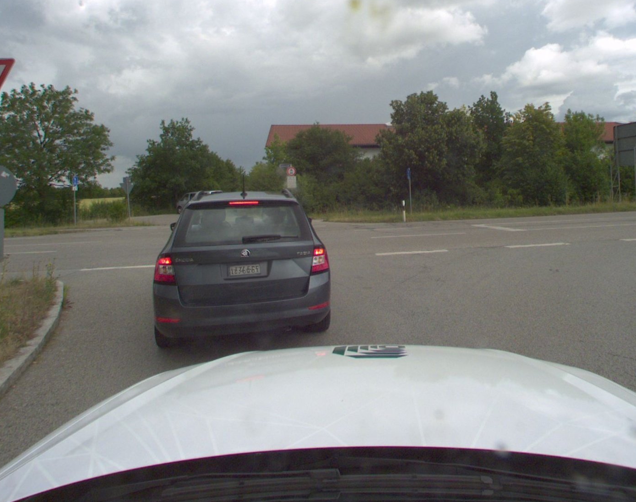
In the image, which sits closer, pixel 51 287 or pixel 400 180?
pixel 51 287

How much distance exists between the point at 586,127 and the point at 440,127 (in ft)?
54.3

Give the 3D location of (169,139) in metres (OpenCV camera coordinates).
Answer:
(-14.21, -10.81, 43.74)

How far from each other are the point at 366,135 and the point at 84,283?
4497 cm

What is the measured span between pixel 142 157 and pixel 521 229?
38.7 m

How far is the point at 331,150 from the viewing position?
3518 cm

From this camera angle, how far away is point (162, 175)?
4286 centimetres

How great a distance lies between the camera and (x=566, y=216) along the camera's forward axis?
65.4 ft

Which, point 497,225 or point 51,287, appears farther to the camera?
point 497,225

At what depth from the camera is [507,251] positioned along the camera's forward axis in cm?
914

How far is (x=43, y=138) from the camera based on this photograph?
1139 inches

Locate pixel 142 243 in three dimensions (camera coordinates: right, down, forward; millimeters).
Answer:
(-5598, -326, 15286)

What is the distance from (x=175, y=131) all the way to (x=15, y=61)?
3945cm

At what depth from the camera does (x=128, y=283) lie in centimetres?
783

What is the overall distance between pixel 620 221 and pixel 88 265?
1687cm

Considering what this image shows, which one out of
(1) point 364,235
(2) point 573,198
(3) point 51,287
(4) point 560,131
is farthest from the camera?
(4) point 560,131

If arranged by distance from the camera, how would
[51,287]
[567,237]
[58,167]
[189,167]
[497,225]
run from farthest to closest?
1. [189,167]
2. [58,167]
3. [497,225]
4. [567,237]
5. [51,287]

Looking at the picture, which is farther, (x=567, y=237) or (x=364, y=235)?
(x=364, y=235)

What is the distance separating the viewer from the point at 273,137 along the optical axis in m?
49.0

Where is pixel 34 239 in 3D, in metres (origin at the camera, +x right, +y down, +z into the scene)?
(-11.57, -0.61, 19.88)

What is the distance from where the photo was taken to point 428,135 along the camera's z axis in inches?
1082

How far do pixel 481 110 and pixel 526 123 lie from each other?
700 cm

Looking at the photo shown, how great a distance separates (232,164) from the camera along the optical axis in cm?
7582
